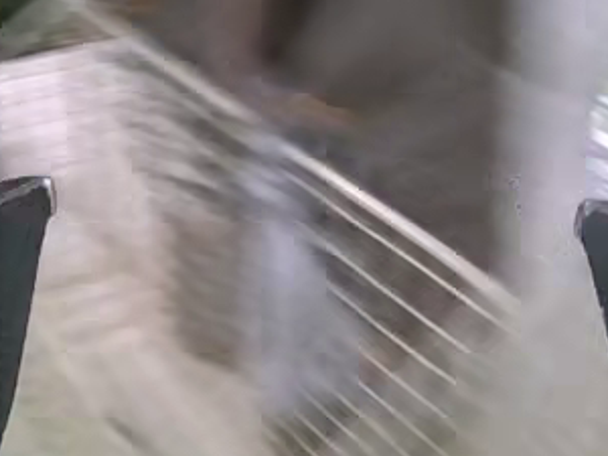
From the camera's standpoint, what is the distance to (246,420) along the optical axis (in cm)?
34.5

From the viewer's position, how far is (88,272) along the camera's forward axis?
0.433m

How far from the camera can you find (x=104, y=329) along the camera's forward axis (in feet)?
1.315

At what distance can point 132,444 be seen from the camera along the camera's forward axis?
1.113 feet

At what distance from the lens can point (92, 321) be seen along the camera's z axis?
405 mm
